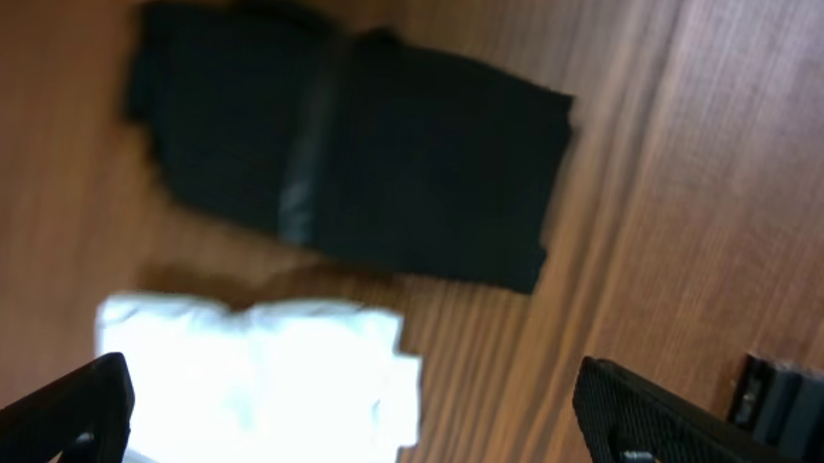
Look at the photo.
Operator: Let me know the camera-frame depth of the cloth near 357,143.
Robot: 21.5 centimetres.
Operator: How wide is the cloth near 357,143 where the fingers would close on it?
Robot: 10.8 centimetres.
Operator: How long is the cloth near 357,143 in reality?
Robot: 21.4 centimetres.
